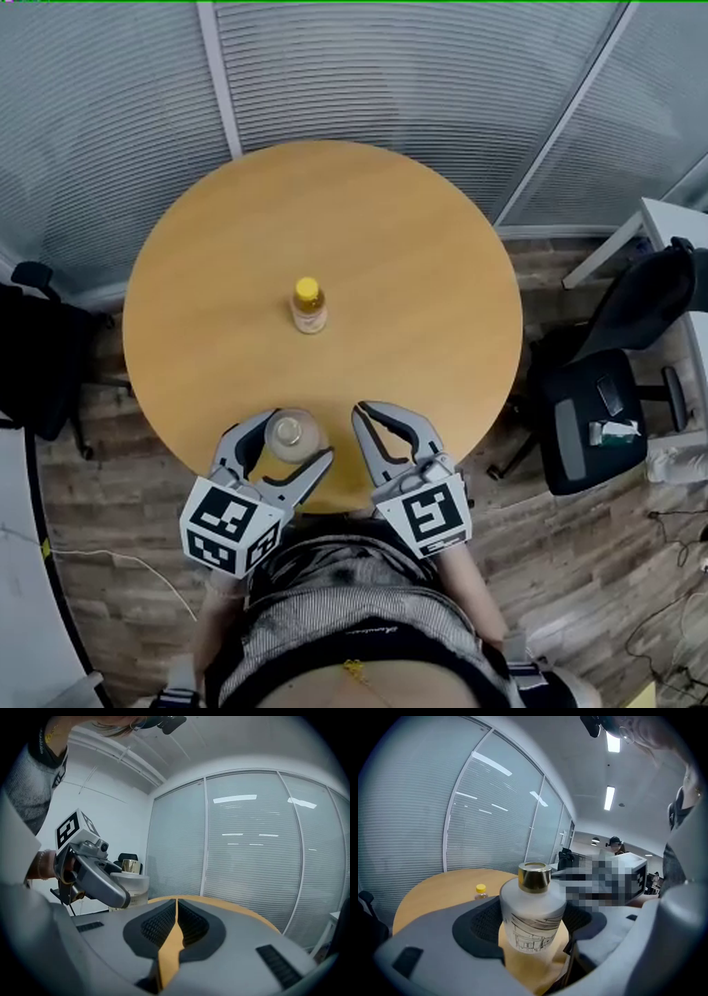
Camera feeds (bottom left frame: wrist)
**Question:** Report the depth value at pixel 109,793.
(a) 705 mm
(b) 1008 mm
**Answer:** b

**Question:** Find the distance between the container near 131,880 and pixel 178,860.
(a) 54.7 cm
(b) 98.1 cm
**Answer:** b

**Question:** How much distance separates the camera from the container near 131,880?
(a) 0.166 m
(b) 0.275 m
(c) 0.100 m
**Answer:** c

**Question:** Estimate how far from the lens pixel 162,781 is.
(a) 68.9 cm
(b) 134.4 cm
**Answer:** b

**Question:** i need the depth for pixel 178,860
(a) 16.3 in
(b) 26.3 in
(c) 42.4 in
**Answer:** c

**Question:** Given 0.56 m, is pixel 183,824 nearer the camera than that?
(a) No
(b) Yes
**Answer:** a

